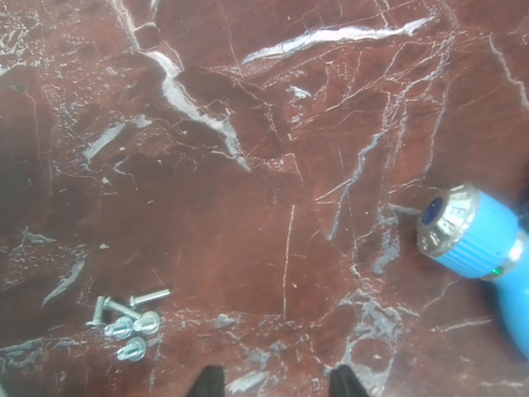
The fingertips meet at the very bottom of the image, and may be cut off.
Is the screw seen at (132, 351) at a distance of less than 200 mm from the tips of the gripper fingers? Yes.
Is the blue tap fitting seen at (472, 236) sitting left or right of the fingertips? right
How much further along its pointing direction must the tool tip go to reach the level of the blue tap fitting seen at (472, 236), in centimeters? Close to 5.3 cm.
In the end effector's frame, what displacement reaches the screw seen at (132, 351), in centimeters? The gripper should go 8.1 cm to the left, 5.3 cm down and 5.4 cm forward.
